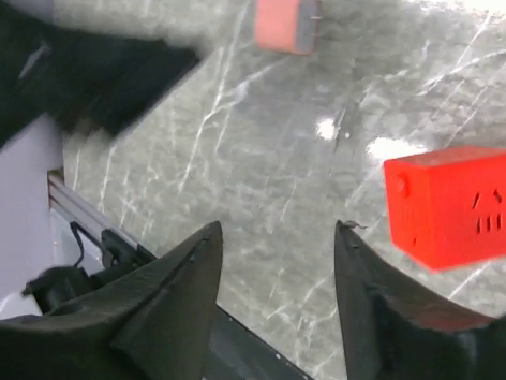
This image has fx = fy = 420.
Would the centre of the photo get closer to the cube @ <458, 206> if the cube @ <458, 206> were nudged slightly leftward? Yes.
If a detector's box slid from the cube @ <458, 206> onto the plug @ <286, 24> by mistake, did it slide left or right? Left.
